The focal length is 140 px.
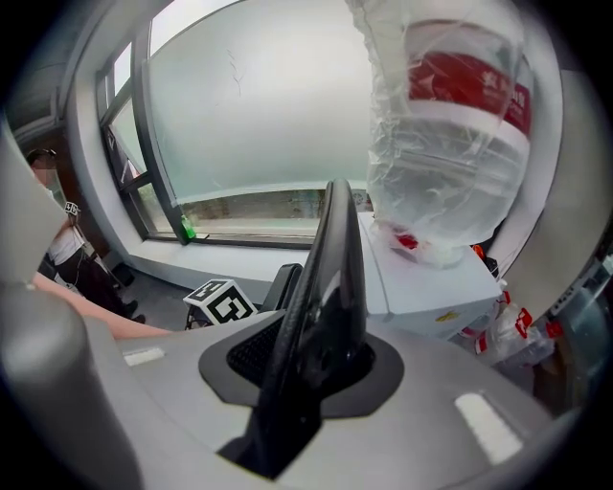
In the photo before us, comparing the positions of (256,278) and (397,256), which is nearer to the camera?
(397,256)

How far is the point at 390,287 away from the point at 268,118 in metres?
0.823

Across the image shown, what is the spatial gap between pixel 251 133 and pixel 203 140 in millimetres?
329

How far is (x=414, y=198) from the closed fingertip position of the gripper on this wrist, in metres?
0.179

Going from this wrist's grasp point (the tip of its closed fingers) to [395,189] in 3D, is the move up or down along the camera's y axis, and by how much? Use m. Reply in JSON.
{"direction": "up", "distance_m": 0.119}

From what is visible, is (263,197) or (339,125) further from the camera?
(263,197)

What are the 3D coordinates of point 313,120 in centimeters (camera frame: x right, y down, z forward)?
(3.8, -56.2, 55.7)

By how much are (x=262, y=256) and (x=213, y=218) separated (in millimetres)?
570

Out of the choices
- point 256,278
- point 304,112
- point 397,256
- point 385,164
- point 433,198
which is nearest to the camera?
point 433,198

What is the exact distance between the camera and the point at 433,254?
0.174m

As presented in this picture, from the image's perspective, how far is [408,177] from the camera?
14.1cm

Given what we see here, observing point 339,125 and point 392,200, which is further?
point 339,125

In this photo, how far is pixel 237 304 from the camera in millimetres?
183

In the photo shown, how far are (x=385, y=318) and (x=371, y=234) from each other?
0.156 metres

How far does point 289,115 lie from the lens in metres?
0.553

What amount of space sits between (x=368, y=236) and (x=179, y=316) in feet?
4.916

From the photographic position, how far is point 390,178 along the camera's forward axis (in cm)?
16.4

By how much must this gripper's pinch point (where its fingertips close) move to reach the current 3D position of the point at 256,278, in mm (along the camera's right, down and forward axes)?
(-272, 158, 673)

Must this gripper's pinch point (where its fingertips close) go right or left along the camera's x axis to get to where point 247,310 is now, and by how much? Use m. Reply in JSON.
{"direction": "left", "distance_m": 0.078}

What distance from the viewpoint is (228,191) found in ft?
2.734

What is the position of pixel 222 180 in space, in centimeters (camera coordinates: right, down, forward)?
(-52.0, -38.0, 79.8)

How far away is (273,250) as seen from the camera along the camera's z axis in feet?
3.146

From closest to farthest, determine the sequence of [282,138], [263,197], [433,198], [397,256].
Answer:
[433,198] → [397,256] → [282,138] → [263,197]

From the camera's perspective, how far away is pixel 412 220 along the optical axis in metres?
0.164

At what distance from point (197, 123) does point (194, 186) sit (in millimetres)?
418

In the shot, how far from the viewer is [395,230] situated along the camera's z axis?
19.5 cm

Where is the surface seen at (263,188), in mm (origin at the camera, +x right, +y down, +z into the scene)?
(-244, -309, 802)
